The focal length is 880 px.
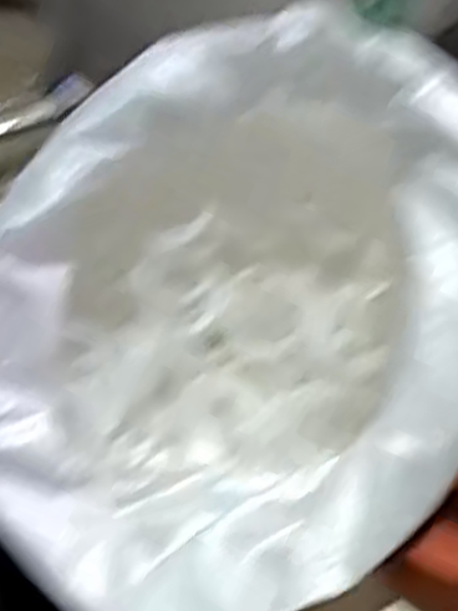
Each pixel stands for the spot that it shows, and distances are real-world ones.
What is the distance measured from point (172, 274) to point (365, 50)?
0.652ft

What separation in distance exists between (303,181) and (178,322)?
0.136m

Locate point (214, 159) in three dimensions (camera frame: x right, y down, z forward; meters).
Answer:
(-0.011, -0.103, 0.629)

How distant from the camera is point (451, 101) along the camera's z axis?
1.849 ft

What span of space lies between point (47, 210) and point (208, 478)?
0.207 m

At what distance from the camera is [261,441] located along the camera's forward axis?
61.7 cm

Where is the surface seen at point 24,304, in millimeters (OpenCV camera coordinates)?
(-125, -1, 533)

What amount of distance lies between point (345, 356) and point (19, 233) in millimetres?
231

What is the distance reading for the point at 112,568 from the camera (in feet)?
1.685

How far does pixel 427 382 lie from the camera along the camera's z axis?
513 mm

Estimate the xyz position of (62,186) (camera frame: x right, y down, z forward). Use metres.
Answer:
(-0.103, -0.074, 0.540)

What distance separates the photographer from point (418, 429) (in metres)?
0.508

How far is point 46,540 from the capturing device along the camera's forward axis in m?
0.505

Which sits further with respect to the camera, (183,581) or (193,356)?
(193,356)

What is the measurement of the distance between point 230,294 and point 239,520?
188 millimetres

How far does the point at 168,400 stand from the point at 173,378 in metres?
0.016

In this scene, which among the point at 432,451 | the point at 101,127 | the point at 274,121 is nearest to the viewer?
the point at 432,451

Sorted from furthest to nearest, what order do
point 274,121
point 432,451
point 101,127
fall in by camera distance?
point 274,121, point 101,127, point 432,451

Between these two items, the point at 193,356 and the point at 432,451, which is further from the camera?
the point at 193,356

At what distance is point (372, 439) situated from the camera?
527mm

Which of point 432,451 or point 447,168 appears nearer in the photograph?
point 432,451

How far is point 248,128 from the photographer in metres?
0.625

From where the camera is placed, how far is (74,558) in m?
0.506
